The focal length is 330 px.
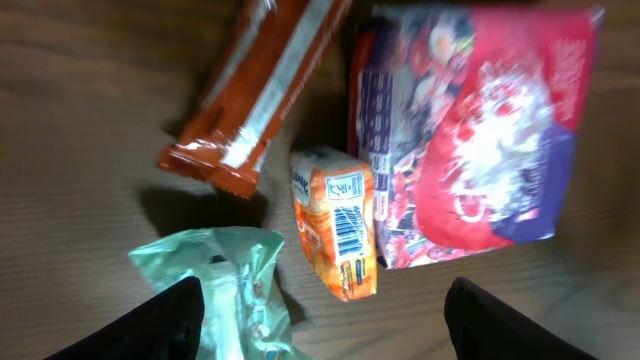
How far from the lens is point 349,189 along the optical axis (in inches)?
5.81

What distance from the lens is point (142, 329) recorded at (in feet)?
0.220

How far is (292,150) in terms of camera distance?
0.193 m

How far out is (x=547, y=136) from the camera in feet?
0.544

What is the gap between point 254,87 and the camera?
0.511 feet

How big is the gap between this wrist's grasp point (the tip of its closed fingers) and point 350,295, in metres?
0.076

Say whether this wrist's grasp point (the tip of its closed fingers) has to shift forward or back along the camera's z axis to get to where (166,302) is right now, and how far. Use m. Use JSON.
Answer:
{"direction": "back", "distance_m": 0.019}

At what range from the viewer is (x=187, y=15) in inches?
6.32

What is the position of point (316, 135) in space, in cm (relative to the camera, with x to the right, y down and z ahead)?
(-0.4, -2.7, 19.4)

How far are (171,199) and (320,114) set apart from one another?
9.8 cm

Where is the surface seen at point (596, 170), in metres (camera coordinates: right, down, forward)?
(0.228, -0.009, 0.267)

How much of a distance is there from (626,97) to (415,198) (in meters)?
0.230

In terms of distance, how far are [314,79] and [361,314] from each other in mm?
169

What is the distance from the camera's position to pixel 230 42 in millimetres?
158

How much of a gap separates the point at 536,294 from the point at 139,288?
0.316 metres

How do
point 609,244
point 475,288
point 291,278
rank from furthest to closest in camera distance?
point 609,244
point 291,278
point 475,288

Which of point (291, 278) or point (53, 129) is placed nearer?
point (53, 129)

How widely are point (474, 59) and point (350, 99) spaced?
0.062 metres

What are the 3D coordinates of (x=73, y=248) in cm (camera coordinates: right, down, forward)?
(-13.5, 3.7, 17.4)

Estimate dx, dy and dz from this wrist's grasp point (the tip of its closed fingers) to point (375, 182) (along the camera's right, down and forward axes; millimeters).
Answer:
(27, -33, 63)

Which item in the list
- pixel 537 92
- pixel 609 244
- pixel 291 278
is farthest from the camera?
pixel 609 244

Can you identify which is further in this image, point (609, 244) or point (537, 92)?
point (609, 244)

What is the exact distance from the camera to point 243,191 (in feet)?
0.580

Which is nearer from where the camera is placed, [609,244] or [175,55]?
[175,55]

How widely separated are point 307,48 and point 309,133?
49 mm

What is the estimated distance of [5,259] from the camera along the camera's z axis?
16.7 cm

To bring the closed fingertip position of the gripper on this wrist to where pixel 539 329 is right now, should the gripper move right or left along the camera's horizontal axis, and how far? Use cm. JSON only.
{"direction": "right", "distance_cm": 4.3}
